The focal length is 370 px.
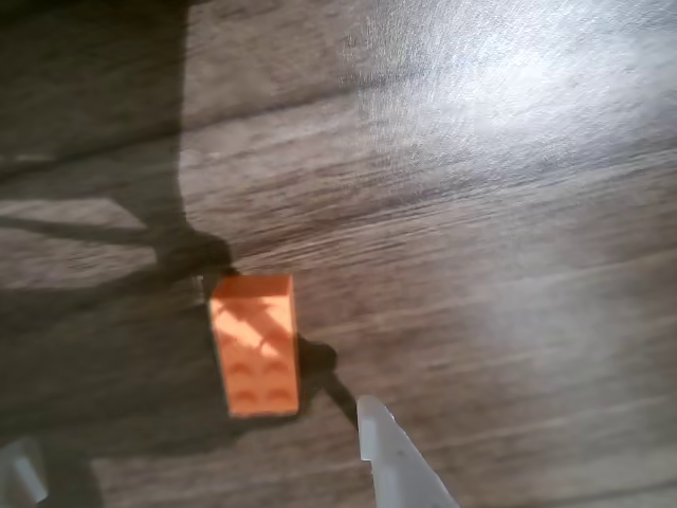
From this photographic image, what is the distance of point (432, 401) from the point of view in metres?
0.10

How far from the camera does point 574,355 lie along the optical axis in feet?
0.31

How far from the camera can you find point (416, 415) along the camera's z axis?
101 mm

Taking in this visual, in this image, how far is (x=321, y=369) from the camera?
0.09 m

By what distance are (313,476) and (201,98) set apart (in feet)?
0.34

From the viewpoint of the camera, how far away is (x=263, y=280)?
0.261ft

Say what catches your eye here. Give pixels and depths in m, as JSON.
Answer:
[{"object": "orange lego block", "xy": [254, 344], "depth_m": 0.077}]

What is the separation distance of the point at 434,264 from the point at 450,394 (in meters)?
0.04

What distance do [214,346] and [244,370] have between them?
1.4 cm

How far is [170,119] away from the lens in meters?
0.07

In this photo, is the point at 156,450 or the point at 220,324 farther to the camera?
the point at 156,450

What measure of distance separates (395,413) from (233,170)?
76 millimetres

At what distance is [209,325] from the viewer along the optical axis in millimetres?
87

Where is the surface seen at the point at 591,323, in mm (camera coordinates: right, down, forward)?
(69, 11, 90)

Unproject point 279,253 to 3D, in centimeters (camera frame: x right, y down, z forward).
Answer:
(-0.6, -0.5, 8.0)

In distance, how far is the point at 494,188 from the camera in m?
0.08

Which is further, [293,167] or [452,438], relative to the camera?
[452,438]
